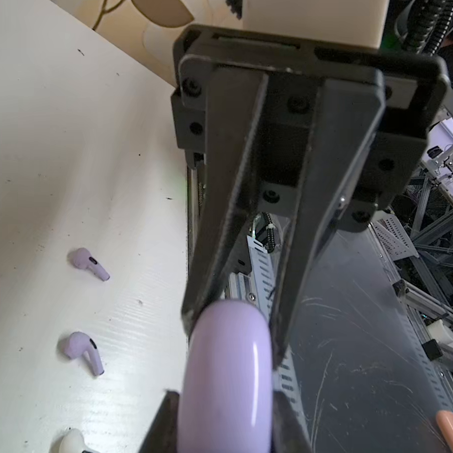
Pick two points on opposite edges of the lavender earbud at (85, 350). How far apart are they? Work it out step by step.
Real size ≈ 2.6 cm
Opposite edges: (67, 339), (101, 361)
Size in the image = √((101 - 67)² + (361 - 339)²) = 40 px
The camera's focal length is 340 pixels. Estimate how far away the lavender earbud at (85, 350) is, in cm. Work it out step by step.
Distance from the camera = focal length · real size / size in the image = 340 · 2.6 / 40 = 22.1 cm
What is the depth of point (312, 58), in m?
0.126
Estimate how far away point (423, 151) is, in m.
0.134
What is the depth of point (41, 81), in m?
0.371
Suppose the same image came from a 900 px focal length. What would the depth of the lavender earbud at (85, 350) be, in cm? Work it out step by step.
Distance from the camera = focal length · real size / size in the image = 900 · 2.6 / 40 = 58.5 cm
